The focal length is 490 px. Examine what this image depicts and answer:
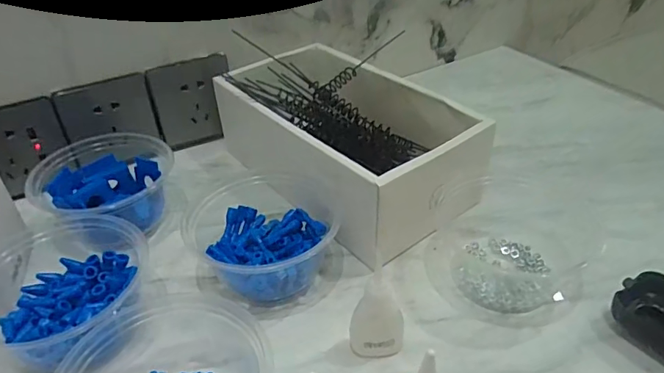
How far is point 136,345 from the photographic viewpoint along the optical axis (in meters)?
0.347

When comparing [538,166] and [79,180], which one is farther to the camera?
[538,166]

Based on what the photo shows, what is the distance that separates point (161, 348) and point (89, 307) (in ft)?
0.192

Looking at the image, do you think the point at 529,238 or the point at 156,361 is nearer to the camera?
the point at 156,361

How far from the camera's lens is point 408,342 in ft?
1.123

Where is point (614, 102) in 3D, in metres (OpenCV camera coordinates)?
(0.341, -0.102, 0.594)

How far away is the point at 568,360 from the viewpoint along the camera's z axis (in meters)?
0.331

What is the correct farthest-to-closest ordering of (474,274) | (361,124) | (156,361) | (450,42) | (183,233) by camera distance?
(450,42) > (361,124) > (183,233) > (474,274) > (156,361)

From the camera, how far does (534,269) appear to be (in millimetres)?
383

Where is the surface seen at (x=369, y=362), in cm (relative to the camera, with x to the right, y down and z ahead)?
(2.6, 11.9, 33.4)

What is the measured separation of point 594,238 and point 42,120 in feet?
1.644

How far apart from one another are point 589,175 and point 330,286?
0.285 m

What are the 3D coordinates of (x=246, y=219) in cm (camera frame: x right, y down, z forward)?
(-7.1, 2.8, 40.7)

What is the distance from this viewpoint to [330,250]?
1.363 ft

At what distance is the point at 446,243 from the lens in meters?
0.415

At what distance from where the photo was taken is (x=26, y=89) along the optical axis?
1.461 ft

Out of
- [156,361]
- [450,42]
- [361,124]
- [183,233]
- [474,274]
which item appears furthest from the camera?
[450,42]

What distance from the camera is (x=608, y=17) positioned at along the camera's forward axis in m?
0.850

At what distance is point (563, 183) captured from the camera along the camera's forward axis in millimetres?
475

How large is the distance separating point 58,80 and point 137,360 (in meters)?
0.274

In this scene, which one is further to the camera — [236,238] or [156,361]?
[236,238]

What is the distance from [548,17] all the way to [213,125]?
1.840 feet

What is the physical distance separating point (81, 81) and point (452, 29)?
46.7 centimetres
